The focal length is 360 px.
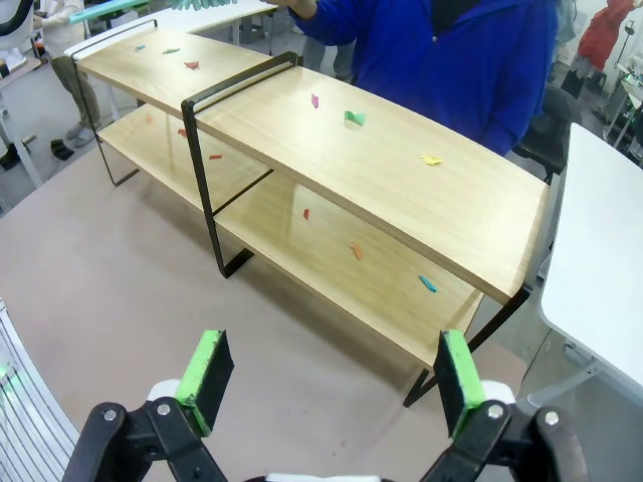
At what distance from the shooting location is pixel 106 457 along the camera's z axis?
7.3 cm

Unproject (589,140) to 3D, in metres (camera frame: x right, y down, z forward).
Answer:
(1.196, -0.484, 1.267)

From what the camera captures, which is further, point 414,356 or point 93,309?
point 93,309

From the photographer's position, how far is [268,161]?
36.8 cm

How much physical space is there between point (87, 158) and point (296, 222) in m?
0.73

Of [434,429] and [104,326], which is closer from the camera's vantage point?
[434,429]

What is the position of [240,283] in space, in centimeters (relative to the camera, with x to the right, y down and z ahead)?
(-15.1, 6.6, 66.0)

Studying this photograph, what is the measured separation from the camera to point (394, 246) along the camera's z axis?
53.9 centimetres

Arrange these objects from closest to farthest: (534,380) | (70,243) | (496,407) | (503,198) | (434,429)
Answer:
(496,407) → (503,198) → (434,429) → (70,243) → (534,380)

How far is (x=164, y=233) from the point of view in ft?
2.36

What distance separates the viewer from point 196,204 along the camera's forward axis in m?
0.56

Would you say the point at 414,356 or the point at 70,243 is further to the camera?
the point at 70,243

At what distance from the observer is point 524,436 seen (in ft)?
0.26

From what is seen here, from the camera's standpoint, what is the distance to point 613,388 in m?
1.39

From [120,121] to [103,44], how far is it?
187mm

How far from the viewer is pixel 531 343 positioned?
5.024ft

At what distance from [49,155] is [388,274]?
266.6 cm

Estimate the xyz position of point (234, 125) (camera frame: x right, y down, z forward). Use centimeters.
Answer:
(-10.1, -14.2, 39.4)

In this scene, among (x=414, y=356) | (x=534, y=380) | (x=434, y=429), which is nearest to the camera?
(x=414, y=356)

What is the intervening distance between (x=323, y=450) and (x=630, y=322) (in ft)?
2.73

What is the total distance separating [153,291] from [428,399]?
0.53 m

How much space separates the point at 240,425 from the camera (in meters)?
0.50

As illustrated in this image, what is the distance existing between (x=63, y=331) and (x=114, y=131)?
43.2cm
